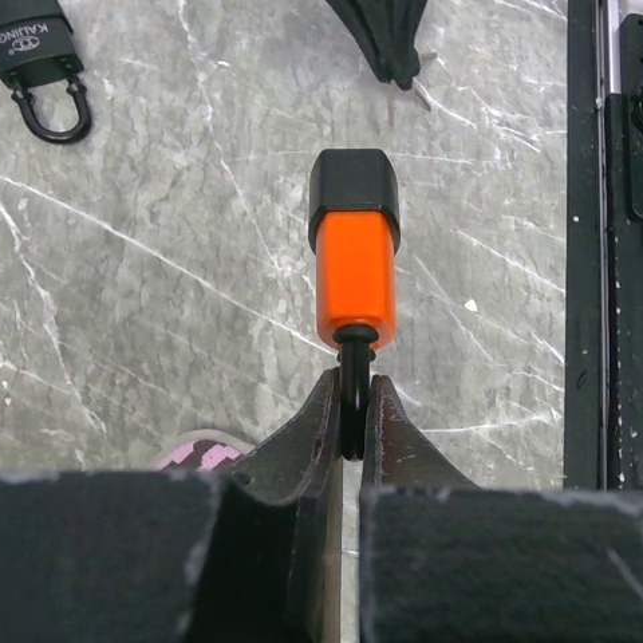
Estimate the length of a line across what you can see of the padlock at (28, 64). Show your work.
True size ~ 5.4 cm
Opposite edges: (3, 81), (70, 37)
Apparent size = sqrt((70 - 3)**2 + (81 - 37)**2) = 80 px
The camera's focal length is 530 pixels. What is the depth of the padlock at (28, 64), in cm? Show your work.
Distance = focal length * true size / apparent size = 530 * 5.4 / 80 = 35.8 cm
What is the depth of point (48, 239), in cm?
34.6
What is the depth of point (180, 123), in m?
0.380
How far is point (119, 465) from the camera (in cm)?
32.0
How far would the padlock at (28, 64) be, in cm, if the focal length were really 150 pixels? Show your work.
Distance = focal length * true size / apparent size = 150 * 5.4 / 80 = 10.1 cm
